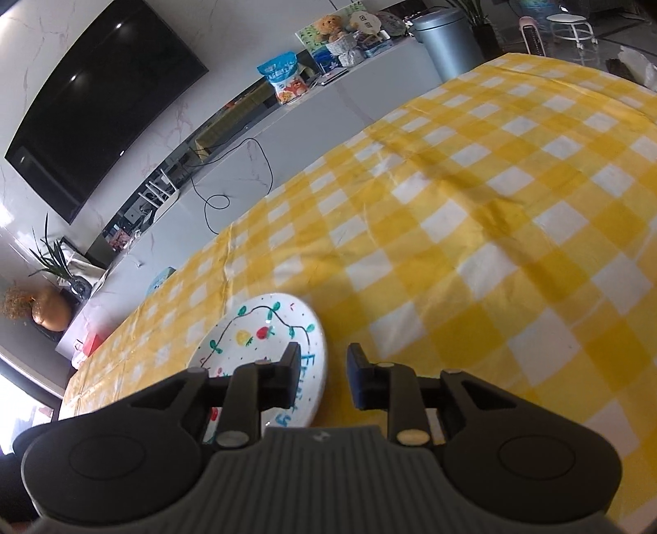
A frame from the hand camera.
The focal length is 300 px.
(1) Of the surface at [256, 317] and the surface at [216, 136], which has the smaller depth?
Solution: The surface at [256, 317] is the nearer one.
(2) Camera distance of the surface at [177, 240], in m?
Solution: It's about 1.415 metres away.
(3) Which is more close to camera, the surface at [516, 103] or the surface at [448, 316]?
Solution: Should be the surface at [448, 316].
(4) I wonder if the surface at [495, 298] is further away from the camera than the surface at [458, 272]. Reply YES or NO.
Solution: NO
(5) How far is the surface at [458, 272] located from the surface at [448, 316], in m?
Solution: Roughly 0.029 metres in a straight line.
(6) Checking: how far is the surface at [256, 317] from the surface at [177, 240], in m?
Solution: Looks like 1.397 metres.
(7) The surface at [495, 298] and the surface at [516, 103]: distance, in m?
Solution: They're about 0.233 metres apart.
